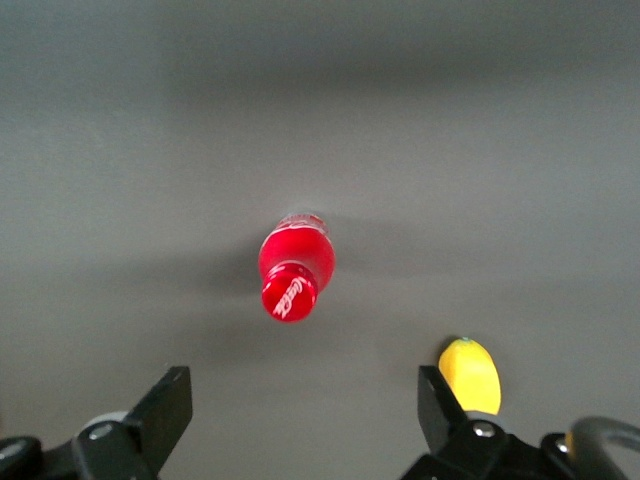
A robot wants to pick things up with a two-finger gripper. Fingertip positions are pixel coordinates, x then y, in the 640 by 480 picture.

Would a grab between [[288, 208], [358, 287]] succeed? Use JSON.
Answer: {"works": false, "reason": "slips"}

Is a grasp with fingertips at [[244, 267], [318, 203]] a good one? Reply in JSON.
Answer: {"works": false, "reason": "slips"}

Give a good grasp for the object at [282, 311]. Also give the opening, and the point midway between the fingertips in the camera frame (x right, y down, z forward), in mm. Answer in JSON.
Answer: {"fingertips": [[248, 259], [337, 271]], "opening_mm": 50, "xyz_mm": [-18, 14, 217]}

